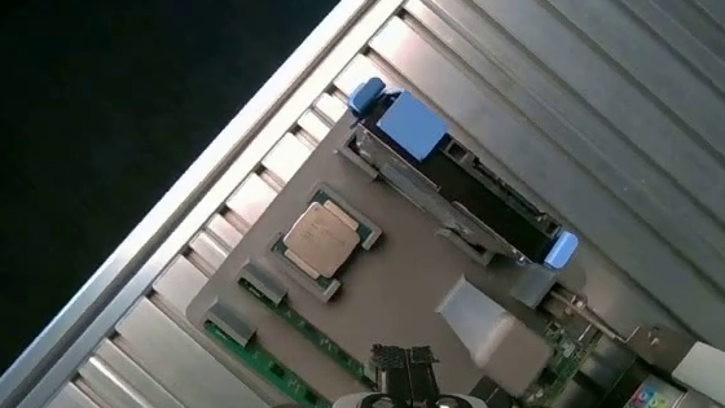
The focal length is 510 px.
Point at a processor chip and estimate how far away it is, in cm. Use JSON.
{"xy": [321, 238], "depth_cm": 35.6}
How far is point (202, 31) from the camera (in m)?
1.257
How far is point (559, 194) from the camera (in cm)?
39.1
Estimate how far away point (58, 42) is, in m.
1.250
